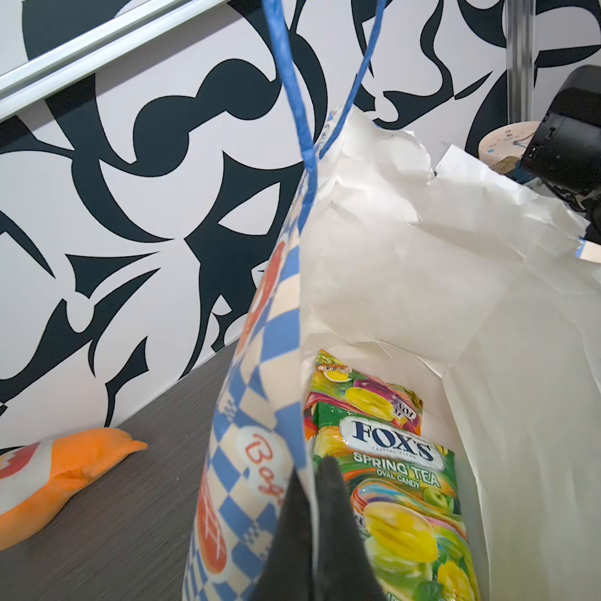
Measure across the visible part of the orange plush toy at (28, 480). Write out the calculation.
Actual size: about 9.7 cm
Opposite edges: (6, 453), (55, 515)
Apparent size = sqrt((55 - 6)^2 + (515 - 453)^2) = 79 px
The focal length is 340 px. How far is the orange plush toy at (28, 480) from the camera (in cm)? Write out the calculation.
Distance = focal length * actual size / apparent size = 340 * 9.7 / 79 = 41.7 cm
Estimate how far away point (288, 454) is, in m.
0.08
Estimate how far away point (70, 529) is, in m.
0.43
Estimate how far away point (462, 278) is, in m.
0.25
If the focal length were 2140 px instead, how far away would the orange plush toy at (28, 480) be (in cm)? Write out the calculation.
Distance = focal length * actual size / apparent size = 2140 * 9.7 / 79 = 262.8 cm
